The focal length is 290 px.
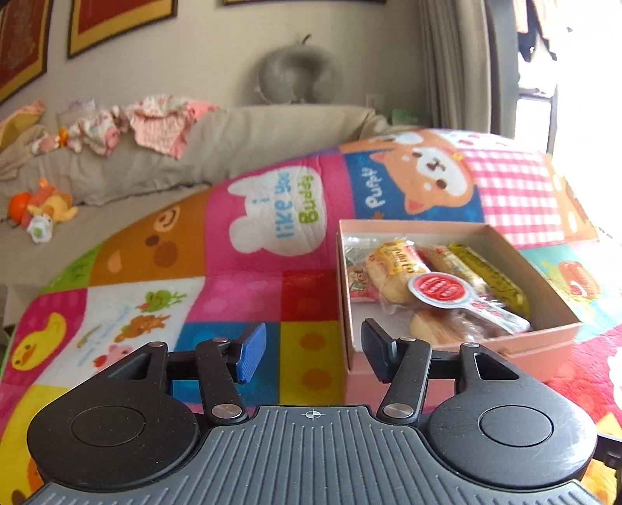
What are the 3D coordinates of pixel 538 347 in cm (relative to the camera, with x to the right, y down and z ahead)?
(16.4, 6.6, 15.9)

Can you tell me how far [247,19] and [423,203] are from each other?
1.141 metres

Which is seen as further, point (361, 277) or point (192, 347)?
point (361, 277)

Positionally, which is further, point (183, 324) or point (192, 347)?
point (183, 324)

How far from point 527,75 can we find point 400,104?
1550 millimetres

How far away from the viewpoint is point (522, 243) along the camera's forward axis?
1.224 feet

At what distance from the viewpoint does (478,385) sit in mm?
62

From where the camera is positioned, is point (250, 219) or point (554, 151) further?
point (554, 151)

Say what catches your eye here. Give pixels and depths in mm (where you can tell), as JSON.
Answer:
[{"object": "soft toy", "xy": [43, 210]}, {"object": "beige sofa", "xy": [156, 171], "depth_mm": 940}]

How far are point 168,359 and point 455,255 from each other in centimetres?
29.8

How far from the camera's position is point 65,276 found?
353mm

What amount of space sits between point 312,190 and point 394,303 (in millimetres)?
198

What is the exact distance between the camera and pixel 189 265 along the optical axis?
353 millimetres

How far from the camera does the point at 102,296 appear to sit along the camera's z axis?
0.329 meters

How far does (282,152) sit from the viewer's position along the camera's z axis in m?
0.941

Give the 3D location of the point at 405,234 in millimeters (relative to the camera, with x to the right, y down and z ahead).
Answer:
(104, -28, 324)

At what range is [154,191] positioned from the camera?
3.178 feet

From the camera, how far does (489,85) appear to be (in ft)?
2.050
